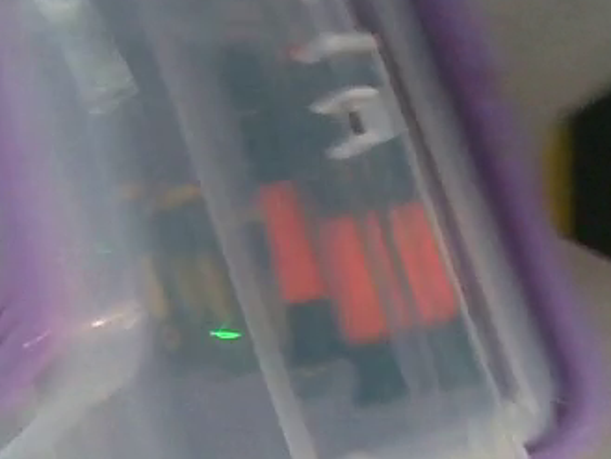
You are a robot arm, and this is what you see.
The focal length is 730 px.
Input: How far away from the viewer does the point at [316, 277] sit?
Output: 11.3 in
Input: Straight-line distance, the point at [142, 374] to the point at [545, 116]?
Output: 7.5 in
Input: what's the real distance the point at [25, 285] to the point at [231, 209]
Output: 3.7 in
